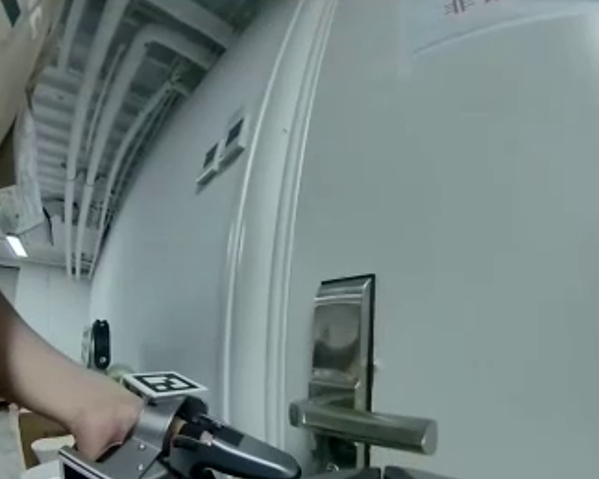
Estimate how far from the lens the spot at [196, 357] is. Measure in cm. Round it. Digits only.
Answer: 51
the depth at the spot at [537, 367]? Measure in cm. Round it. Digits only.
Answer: 13
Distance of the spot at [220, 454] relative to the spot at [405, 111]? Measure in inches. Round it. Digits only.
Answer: 15
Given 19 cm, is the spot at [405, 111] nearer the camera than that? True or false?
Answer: false
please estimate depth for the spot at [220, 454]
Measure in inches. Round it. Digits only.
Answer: 7
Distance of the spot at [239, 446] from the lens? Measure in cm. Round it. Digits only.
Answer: 19
